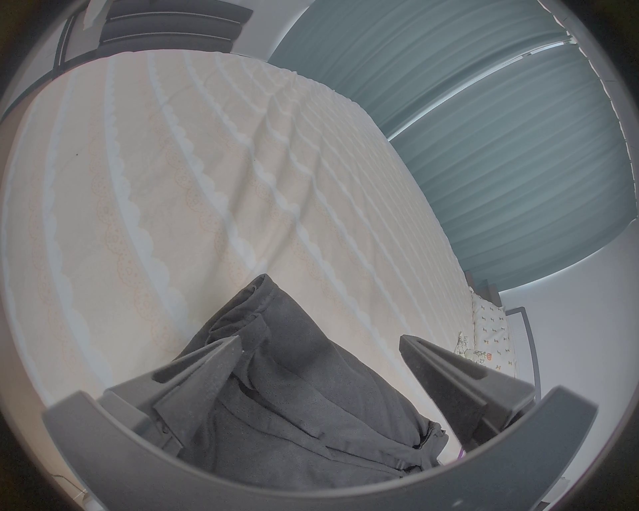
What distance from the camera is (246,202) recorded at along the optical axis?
6.69 inches

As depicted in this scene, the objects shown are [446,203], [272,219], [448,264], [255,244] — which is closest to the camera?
[255,244]

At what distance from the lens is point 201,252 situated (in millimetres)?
126

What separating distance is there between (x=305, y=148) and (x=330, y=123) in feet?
0.789

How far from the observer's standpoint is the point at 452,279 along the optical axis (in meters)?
0.728

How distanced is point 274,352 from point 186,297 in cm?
7.9

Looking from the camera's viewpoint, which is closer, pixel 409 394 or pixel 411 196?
pixel 409 394

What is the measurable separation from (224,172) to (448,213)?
1609 mm

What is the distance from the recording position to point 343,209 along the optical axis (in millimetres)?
282

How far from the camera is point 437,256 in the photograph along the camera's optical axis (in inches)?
25.10

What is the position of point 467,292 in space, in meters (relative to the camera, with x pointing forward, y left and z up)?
(0.986, -1.061, -0.264)

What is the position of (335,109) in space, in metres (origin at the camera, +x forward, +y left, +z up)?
(0.512, -0.062, 0.535)

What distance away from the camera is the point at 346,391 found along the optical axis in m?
0.150

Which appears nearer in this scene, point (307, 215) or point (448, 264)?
point (307, 215)

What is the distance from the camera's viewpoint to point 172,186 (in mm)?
123

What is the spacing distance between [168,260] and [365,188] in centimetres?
38.4

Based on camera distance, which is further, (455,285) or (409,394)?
(455,285)

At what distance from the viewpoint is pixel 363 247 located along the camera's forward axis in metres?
0.279

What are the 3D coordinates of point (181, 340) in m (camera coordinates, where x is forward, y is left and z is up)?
(0.096, 0.099, -0.061)

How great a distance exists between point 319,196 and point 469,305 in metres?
1.306

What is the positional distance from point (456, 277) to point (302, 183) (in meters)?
1.057

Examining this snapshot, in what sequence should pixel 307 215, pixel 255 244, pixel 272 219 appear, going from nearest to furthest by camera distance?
pixel 255 244 → pixel 272 219 → pixel 307 215

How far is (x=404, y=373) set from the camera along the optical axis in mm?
243
